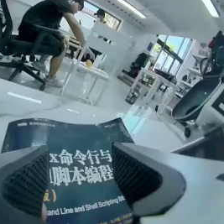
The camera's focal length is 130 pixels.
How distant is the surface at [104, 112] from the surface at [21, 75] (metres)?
1.335 m
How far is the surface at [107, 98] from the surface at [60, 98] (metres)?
1.933 m
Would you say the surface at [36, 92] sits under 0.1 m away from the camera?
no
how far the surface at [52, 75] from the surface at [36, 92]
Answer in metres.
1.181 m
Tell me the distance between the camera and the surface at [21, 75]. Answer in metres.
1.179 m
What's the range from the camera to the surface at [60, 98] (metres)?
0.347 m
